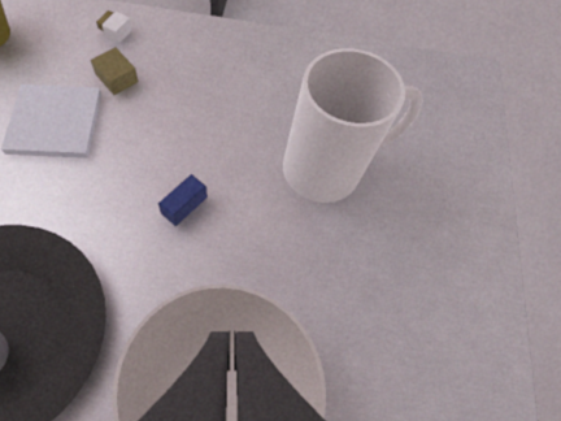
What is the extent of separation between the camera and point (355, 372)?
34.8 centimetres

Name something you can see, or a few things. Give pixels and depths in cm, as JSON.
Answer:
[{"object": "tile", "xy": [52, 121], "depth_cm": 41.0}, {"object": "plug", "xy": [114, 26], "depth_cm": 46.6}, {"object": "mug", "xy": [338, 144], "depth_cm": 33.7}, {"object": "block", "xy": [183, 199], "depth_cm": 37.2}, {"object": "plate", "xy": [3, 295], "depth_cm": 33.1}]

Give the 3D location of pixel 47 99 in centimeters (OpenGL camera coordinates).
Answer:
(-24.1, 11.4, -42.1)

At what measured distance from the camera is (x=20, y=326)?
322 millimetres

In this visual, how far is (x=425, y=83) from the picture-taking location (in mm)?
504

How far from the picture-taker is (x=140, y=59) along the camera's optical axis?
472 millimetres

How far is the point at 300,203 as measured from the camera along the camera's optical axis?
1.355 ft

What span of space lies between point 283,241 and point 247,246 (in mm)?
34

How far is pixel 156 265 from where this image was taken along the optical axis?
1.198 ft

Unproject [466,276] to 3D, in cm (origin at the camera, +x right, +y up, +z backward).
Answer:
(16.5, -6.0, -40.1)

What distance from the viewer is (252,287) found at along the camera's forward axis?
368mm

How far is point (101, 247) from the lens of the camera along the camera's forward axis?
0.37 m
